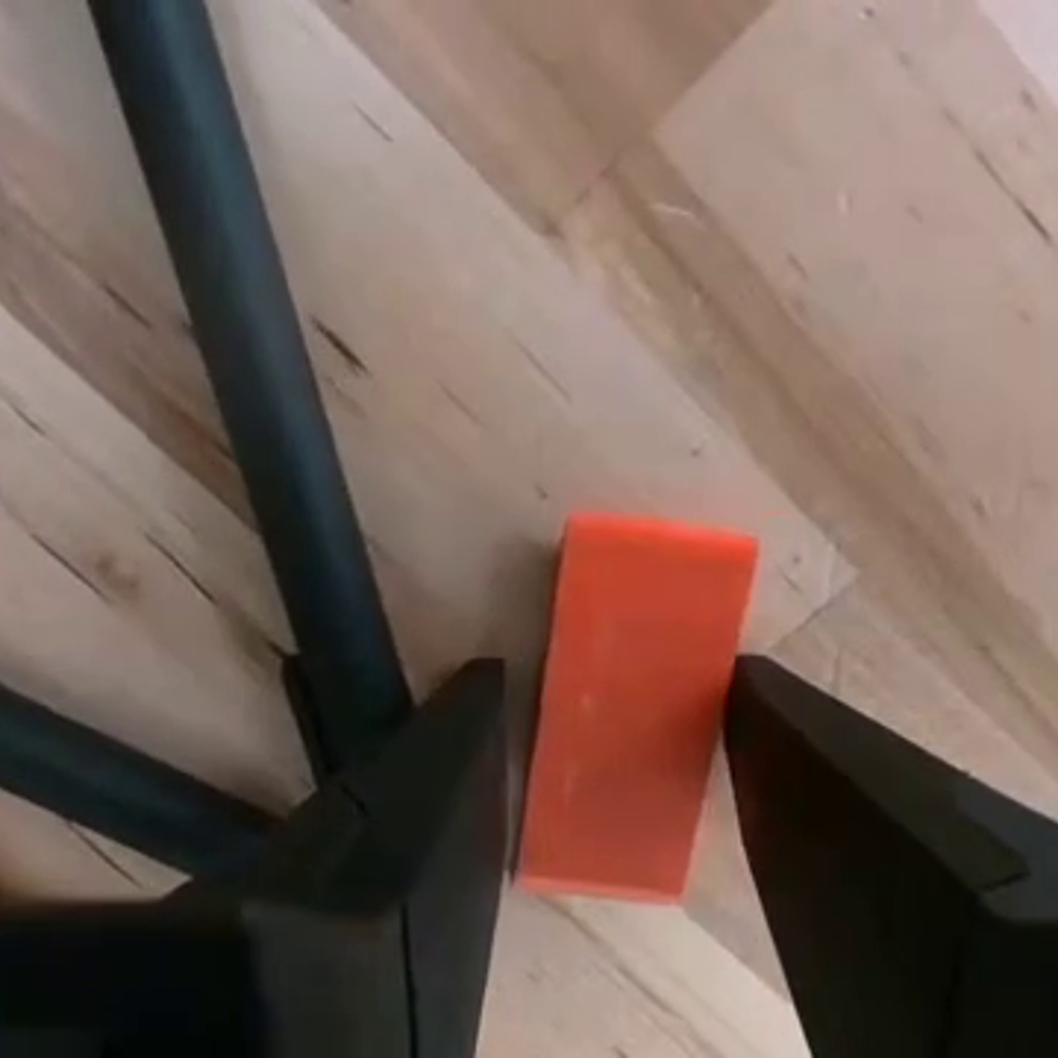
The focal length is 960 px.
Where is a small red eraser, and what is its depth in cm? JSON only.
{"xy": [656, 574], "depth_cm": 8.7}
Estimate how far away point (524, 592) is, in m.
0.090
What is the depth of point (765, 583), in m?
0.093
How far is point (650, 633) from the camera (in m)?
0.087
